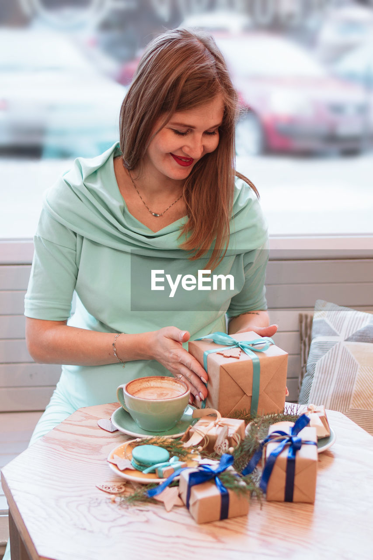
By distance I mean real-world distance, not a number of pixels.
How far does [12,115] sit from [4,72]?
14 cm

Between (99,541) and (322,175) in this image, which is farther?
(322,175)

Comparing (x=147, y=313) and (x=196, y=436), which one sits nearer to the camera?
(x=196, y=436)

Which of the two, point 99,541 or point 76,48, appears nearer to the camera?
point 99,541

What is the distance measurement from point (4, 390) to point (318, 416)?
4.05ft

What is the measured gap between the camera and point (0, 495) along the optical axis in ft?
5.47

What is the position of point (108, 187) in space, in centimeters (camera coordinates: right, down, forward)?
(-20, -24, 147)

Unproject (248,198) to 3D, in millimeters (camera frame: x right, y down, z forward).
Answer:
(171, -224, 1555)

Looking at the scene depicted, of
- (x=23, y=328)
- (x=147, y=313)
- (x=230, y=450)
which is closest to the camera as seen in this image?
(x=230, y=450)

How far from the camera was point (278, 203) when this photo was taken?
214cm

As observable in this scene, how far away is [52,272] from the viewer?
1.41m

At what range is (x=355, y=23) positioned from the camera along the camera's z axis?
2.05 m

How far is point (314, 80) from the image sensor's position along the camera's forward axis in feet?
6.70

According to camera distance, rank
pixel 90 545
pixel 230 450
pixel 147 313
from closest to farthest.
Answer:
1. pixel 90 545
2. pixel 230 450
3. pixel 147 313

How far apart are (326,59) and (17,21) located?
1083mm

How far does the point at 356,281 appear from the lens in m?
2.02

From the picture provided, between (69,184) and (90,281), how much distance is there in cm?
26

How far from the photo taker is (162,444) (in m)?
0.96

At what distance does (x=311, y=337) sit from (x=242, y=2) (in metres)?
1.17

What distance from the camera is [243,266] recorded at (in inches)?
62.2

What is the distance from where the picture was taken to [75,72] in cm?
193

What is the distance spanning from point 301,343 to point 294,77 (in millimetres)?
956

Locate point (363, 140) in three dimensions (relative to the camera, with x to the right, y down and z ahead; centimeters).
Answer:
(69, -54, 219)
